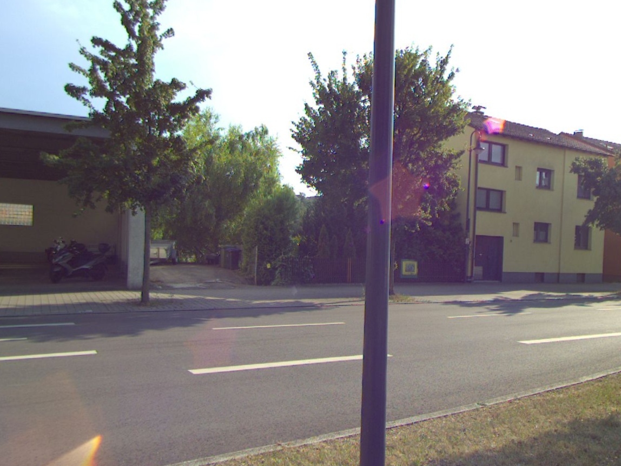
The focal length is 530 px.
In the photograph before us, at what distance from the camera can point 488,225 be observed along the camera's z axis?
84.8 feet

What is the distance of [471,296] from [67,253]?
46.1ft

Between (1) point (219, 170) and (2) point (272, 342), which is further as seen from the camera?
(1) point (219, 170)

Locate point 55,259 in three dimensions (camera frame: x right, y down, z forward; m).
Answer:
(-8.69, 0.88, 18.57)

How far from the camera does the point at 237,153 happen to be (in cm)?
2759

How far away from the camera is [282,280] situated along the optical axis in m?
20.4

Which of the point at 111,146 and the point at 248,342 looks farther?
the point at 111,146

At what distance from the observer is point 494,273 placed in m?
26.4

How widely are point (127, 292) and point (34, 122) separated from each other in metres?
5.69

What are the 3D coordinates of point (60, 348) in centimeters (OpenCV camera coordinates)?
(-354, 159, 769)

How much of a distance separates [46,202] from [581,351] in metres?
33.1

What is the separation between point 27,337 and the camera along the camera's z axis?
8.65 metres

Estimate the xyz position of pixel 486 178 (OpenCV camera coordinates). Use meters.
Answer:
(8.59, -2.54, 25.74)

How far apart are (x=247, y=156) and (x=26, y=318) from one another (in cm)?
1848

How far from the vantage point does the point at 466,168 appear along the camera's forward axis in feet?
81.9

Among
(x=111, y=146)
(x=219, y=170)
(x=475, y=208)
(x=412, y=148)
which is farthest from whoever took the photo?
(x=219, y=170)

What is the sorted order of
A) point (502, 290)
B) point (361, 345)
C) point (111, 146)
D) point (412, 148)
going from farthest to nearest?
point (502, 290), point (412, 148), point (111, 146), point (361, 345)

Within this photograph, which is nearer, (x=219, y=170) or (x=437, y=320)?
(x=437, y=320)

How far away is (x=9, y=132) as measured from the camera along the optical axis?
64.4ft

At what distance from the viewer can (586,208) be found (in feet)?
80.7

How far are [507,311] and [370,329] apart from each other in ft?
17.5

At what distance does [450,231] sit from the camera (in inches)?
998

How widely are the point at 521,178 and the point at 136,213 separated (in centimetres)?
1907
